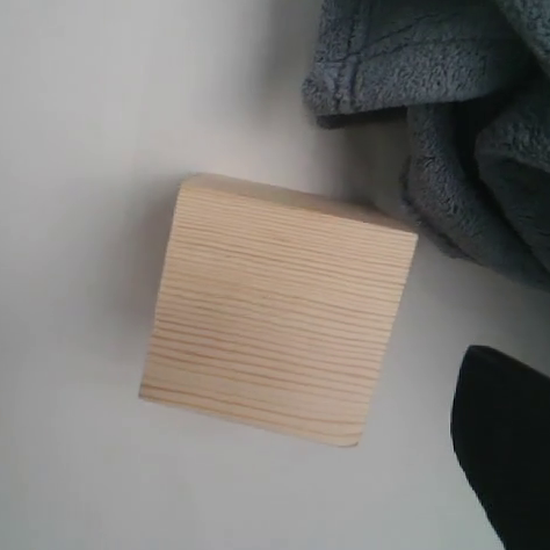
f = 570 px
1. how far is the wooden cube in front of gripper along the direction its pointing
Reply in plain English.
0.070 m in the pointing direction.
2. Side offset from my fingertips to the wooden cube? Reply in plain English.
Should be 0.021 m right.
